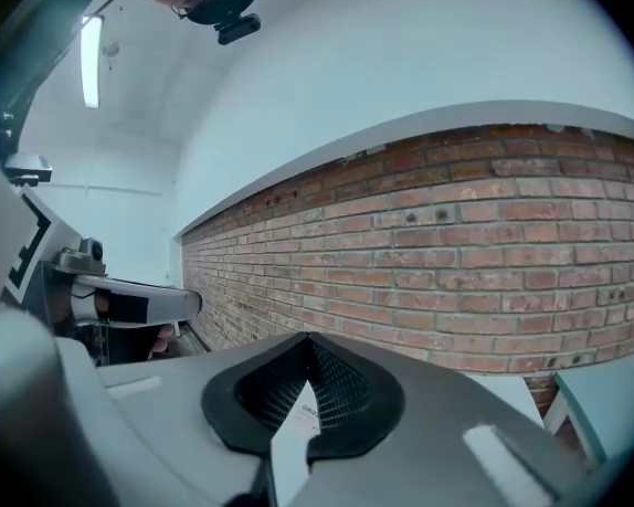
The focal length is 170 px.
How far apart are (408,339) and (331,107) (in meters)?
0.725

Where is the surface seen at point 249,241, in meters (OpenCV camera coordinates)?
(-0.386, -0.070, 0.900)

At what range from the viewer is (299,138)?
48.1cm

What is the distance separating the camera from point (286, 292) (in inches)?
28.33

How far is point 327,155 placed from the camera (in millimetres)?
486

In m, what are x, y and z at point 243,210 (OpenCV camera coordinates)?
(-0.444, -0.263, 0.939)

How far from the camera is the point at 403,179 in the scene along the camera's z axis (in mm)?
432

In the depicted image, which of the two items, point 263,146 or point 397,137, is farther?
point 263,146

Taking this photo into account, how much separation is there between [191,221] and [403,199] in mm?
1569

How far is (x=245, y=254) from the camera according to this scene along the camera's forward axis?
922mm

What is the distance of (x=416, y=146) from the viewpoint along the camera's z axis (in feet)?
1.308

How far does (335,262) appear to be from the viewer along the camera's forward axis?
22.61 inches

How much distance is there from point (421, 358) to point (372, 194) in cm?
51.7

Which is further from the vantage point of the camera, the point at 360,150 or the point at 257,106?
the point at 257,106

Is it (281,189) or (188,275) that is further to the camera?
(188,275)

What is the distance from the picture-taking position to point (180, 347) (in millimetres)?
1473

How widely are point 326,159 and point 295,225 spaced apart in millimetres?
289
